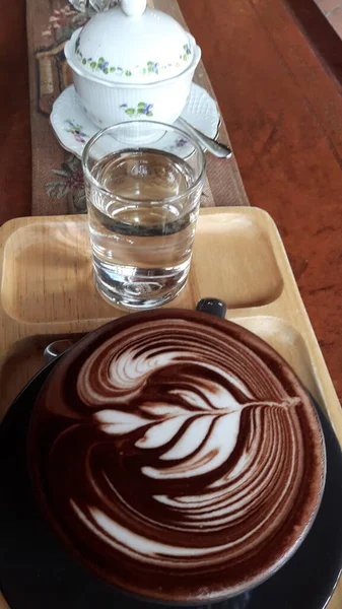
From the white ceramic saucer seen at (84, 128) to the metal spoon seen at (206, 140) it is 11 centimeters.
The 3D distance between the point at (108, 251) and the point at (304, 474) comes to 22 centimeters.
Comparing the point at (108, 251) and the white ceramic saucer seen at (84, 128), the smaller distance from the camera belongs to the point at (108, 251).
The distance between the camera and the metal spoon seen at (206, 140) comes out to 71 centimeters.
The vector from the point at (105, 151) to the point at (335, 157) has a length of 23 centimeters.
